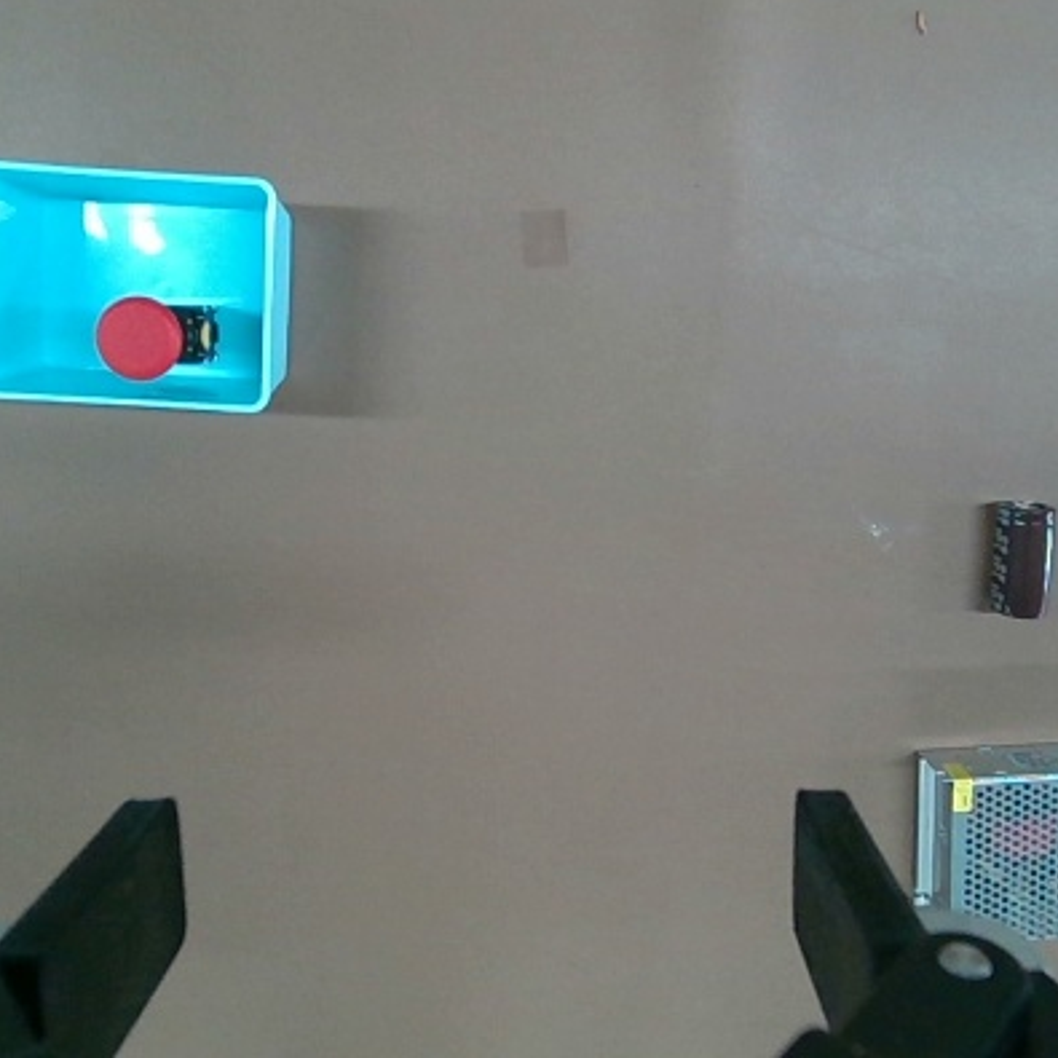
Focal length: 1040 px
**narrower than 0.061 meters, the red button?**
Yep

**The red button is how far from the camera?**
0.470 meters

